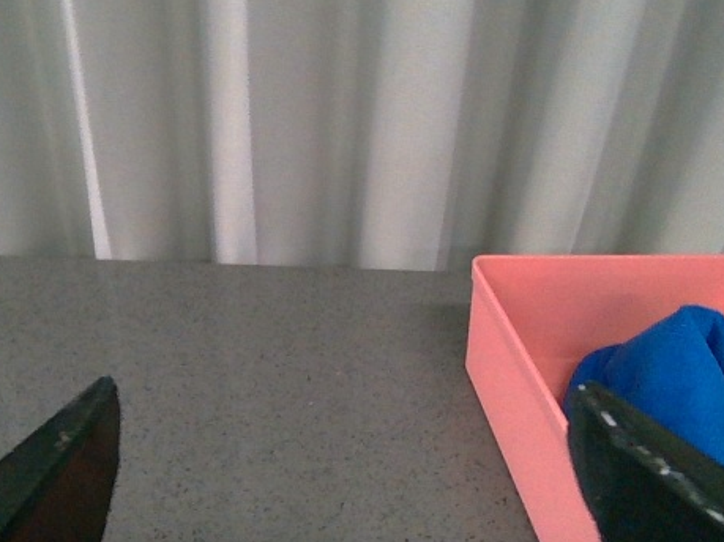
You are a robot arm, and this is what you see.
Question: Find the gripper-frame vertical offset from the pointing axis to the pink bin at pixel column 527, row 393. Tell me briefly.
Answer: It's 0.203 metres down.

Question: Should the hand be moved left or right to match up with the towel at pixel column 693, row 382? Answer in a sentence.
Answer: From the hand's current position, the towel at pixel column 693, row 382 is to the right.

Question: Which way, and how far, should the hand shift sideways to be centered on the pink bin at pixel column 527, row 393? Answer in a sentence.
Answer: Centering the tool tip on the pink bin at pixel column 527, row 393 calls for a sideways translation of 0.147 metres right.

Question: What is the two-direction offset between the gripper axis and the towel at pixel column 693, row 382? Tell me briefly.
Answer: The gripper should go 0.258 metres right and 0.202 metres down.

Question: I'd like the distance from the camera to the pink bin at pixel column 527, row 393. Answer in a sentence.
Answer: As far as I can tell, the pink bin at pixel column 527, row 393 is 0.396 metres from the camera.

